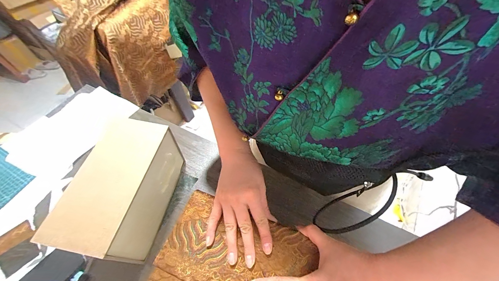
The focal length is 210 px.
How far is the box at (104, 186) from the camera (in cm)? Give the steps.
Endpoints: (143, 121), (86, 255)
Real span ≈ 32.1 cm
Span in pixels = √((143 − 86)² + (255 − 121)²) = 146 px
Depth = focal length × real span ÷ span in pixels = 210 × 32.1 ÷ 146 = 46.2 cm
